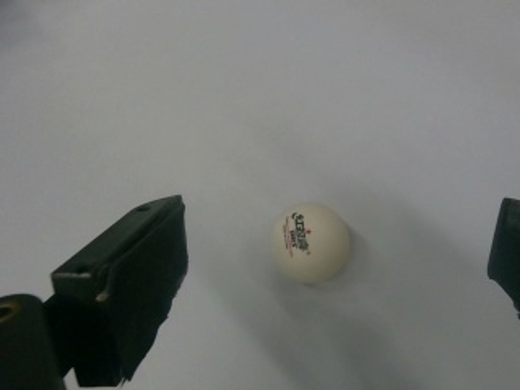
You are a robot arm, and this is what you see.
How wide does the ball measure? About 3.7cm
At what distance from the camera does the ball appear? About 16.0cm
